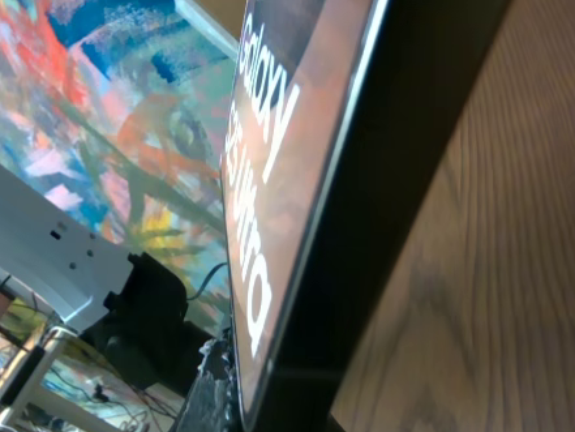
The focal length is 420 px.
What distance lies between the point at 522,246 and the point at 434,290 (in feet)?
0.21

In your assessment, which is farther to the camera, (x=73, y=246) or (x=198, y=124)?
(x=198, y=124)

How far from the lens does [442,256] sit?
1.132ft

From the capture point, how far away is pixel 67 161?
112.0 cm

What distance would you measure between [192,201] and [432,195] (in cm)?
82.3

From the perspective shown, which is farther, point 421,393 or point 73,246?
point 73,246

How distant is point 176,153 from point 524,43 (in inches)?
30.08

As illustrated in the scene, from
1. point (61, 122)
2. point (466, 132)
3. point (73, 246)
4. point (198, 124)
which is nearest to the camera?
point (73, 246)

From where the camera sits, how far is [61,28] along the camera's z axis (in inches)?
33.32

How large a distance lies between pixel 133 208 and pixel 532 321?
1113mm

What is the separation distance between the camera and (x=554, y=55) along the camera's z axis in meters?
0.41

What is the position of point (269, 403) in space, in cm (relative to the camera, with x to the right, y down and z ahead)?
(-0.3, 2.7, 6.1)

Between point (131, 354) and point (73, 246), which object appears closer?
point (73, 246)

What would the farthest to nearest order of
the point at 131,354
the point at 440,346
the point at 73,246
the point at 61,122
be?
the point at 61,122, the point at 131,354, the point at 73,246, the point at 440,346

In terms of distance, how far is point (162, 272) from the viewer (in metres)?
0.37

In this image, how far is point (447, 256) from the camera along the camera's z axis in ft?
1.12

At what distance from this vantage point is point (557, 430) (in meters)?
0.22

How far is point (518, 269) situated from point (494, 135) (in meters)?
0.15

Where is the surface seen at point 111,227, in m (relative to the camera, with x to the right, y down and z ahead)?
(-0.557, 0.037, 1.285)

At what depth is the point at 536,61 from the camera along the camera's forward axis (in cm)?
42.2

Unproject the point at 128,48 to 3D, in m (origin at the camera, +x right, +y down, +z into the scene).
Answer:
(-0.333, -0.350, 0.851)

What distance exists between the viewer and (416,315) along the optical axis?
12.77 inches

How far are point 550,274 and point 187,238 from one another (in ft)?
3.50
